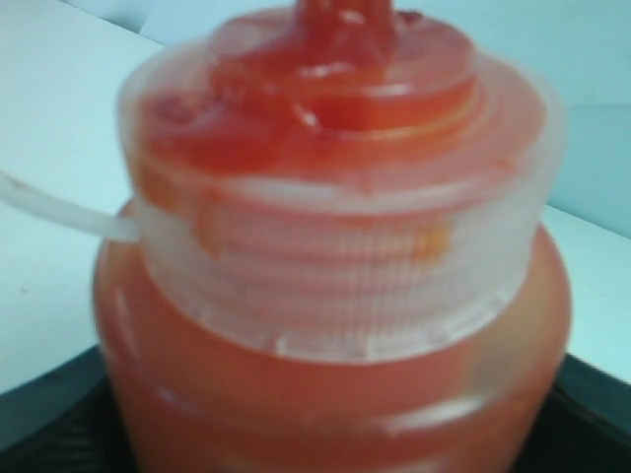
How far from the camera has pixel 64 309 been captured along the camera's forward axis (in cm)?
25.1

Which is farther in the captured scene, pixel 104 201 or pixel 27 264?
pixel 104 201

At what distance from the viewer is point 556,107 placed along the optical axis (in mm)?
330

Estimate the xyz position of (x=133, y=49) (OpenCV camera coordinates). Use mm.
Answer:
(-215, -197, 578)

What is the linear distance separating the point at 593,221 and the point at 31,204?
1.248ft

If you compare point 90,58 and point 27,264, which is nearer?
point 27,264

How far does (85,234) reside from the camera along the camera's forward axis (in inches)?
11.83

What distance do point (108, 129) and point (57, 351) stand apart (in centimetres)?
23.4

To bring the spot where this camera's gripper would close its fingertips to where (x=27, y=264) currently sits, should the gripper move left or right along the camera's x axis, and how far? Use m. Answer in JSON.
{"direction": "left", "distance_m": 0.163}

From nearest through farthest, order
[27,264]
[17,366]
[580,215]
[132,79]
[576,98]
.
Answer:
[17,366], [27,264], [576,98], [580,215], [132,79]

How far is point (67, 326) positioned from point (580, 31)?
0.328 metres

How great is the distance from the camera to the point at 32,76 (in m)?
0.494

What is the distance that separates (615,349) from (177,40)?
1.737ft

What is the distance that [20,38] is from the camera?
583mm

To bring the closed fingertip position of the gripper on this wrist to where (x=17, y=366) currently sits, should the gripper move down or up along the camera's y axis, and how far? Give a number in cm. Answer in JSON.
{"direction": "down", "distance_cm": 3.4}

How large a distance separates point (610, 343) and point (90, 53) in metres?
0.568

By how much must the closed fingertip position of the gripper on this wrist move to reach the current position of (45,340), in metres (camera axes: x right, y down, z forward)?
(-0.131, 0.026, 0.115)

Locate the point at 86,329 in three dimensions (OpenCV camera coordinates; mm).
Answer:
(-113, 56, 241)

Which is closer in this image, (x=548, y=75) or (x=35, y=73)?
(x=548, y=75)

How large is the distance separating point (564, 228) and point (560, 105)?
8.2 cm

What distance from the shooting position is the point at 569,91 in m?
0.311

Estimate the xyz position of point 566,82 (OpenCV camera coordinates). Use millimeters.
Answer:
(158, -85, 309)

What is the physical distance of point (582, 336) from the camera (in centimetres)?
25.6

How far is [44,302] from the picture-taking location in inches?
10.02

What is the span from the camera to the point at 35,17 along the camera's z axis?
2.159 ft

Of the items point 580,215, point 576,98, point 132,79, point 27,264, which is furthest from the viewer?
point 132,79

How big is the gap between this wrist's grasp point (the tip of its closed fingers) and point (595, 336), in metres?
0.201
